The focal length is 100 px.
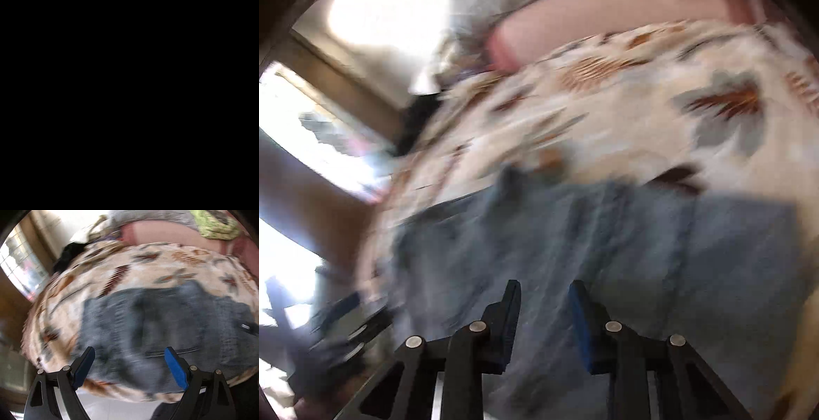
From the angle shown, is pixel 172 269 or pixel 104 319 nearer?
pixel 104 319

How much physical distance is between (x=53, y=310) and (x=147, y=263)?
1.311ft

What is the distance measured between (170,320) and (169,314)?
12 mm

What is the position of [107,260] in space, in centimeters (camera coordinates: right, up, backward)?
(-10.1, 28.4, -39.8)

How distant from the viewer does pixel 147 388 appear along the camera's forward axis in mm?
124

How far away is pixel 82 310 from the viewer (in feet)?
0.694

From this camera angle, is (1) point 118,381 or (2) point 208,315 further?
(2) point 208,315

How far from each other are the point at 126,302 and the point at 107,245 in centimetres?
56.1

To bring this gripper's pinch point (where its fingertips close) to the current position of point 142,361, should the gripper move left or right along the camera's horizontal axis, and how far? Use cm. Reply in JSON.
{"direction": "right", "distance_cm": 2.1}

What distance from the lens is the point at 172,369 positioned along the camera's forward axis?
8.6 cm

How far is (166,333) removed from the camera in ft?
0.498

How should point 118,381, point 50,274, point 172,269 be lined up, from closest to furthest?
point 118,381
point 172,269
point 50,274

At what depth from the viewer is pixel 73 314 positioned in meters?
0.255

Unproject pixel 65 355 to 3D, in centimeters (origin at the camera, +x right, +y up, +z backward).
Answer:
(-15.2, -8.1, -19.1)

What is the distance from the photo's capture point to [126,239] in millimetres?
493

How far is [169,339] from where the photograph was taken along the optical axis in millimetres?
150

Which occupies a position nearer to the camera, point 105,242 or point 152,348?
point 152,348

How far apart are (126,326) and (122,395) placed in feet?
0.499

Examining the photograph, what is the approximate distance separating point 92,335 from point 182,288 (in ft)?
0.754

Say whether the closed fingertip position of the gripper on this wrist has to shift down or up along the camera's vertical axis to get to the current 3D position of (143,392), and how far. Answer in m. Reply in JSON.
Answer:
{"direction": "down", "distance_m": 0.110}

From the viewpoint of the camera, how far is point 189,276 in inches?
10.33

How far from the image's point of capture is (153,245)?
43.5 centimetres

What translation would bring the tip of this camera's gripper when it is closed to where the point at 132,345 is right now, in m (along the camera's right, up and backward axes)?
(0.005, -0.002, -0.018)

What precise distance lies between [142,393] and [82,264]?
0.545 meters

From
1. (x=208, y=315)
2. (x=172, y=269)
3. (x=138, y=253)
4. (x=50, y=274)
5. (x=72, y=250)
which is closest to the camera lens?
(x=208, y=315)

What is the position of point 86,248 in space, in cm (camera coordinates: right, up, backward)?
(-31.7, 53.9, -53.7)

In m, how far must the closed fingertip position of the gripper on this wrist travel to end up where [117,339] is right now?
0.036
